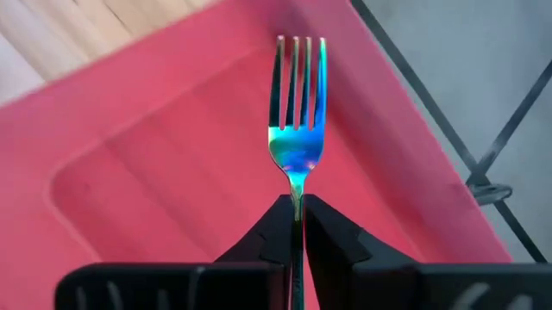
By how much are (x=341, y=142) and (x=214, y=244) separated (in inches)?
4.49

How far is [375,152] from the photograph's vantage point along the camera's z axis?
190mm

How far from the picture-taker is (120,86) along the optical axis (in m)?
0.166

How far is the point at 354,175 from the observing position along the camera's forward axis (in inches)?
8.29

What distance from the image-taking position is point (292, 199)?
0.323 ft

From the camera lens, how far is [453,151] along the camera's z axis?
4.599ft

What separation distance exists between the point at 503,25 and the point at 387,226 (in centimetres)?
211.1

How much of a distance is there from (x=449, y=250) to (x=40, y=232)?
0.817 feet

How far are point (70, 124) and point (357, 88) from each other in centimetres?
16.6

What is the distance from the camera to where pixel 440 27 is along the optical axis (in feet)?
4.853

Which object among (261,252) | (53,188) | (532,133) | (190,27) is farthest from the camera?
(532,133)

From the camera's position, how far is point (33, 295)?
0.140 m

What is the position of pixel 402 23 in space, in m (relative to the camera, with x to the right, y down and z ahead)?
(0.645, -0.669, 1.391)

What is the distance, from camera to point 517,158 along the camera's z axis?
5.134ft

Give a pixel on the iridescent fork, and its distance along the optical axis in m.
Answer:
(299, 131), 0.103 m

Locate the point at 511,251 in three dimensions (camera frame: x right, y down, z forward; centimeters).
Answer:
(125.7, 50.0, 146.6)

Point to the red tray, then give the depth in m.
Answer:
[172, 172], 0.171 m

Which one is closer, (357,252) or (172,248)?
(357,252)

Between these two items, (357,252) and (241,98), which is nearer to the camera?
(357,252)
